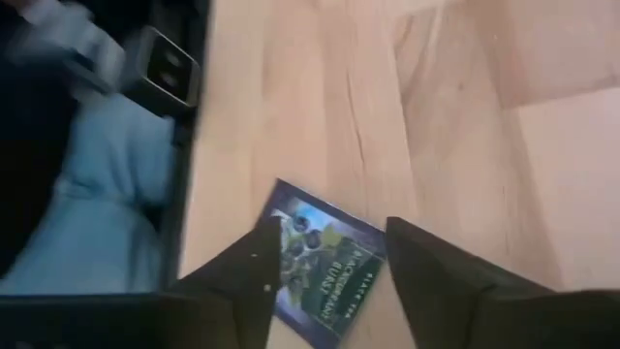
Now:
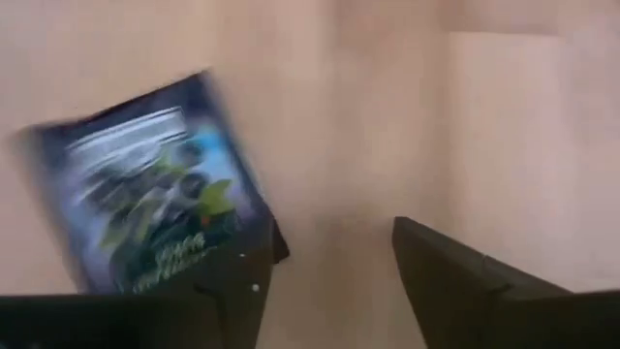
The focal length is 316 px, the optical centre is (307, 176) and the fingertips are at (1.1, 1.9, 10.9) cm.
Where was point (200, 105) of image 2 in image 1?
[290, 194]
